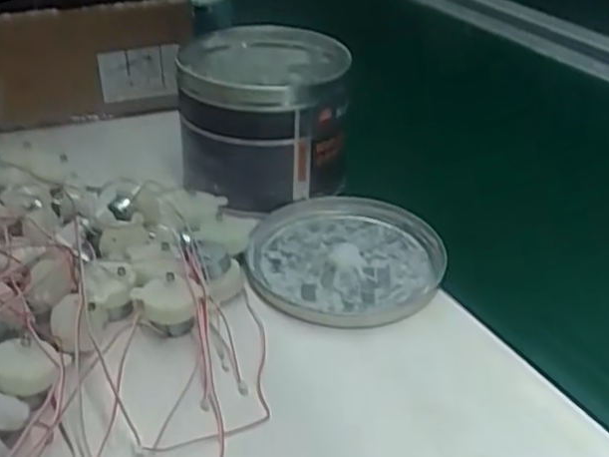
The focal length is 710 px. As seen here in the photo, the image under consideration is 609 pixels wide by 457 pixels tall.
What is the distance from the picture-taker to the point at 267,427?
356 millimetres

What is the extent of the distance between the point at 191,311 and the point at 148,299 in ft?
0.083

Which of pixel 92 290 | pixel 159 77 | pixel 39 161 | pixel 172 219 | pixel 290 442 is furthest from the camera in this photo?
pixel 159 77

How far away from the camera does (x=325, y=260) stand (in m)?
0.468

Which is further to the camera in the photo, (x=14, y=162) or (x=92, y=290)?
(x=14, y=162)

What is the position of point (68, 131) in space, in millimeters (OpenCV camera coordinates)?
(-200, -82, 595)

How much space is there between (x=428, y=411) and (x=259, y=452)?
0.295ft

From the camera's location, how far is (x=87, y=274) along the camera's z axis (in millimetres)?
409

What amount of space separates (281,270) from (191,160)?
4.60 inches

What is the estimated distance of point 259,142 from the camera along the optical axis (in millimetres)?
468

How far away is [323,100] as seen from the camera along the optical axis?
18.73 inches

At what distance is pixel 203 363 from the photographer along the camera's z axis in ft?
1.264

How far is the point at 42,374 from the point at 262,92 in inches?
8.49

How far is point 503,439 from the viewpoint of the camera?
35.0 cm

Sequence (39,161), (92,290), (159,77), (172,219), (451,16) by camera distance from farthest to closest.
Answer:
(451,16), (159,77), (39,161), (172,219), (92,290)

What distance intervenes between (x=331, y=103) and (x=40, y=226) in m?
0.207

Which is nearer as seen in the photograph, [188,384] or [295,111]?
[188,384]

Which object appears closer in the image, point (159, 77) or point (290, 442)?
point (290, 442)

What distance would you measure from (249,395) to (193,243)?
0.356ft

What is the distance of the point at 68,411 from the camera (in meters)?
0.346

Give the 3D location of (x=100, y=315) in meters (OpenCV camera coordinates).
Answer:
(-0.118, 0.050, 0.406)

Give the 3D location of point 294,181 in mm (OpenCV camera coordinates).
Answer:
(-7, -33, 500)

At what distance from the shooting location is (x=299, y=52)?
1.805ft
